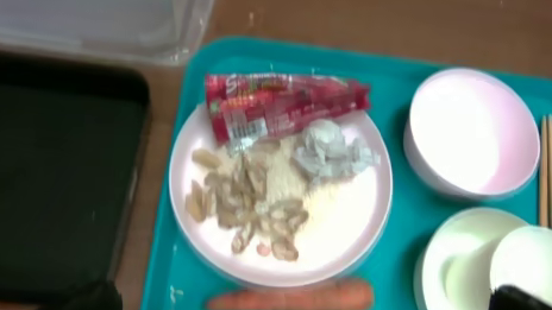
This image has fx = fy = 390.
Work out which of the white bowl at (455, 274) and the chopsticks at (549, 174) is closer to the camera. The white bowl.
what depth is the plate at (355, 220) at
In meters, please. 0.33 meters.
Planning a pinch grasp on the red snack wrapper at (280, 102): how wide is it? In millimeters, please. 52 millimeters.
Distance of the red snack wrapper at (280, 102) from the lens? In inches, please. 13 inches.
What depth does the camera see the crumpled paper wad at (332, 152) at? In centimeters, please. 31 centimeters.
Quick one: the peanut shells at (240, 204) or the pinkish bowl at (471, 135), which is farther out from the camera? The pinkish bowl.
